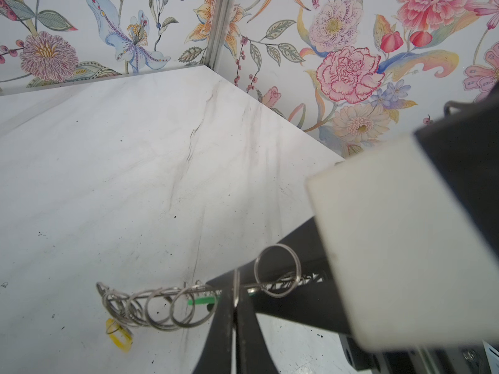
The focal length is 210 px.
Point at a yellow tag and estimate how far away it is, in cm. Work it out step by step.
Location: (120, 335)
Edges: (106, 326), (131, 345)
Size in the image = √((131 - 106)² + (345 - 326)²) = 31 px
Real size ≈ 2.9 cm
Distance = focal length · real size / size in the image = 210 · 2.9 / 31 = 19.6 cm
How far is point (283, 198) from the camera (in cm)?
38.9
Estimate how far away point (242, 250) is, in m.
0.293
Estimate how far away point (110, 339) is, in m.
0.190
